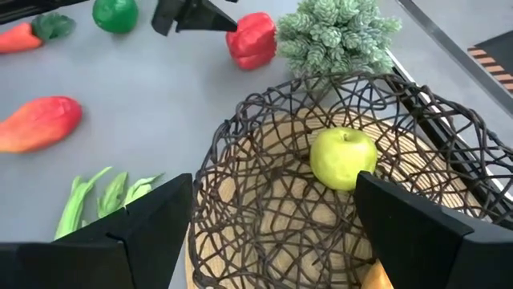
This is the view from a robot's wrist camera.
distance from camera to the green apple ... 27.8 cm
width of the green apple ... 7.2 cm
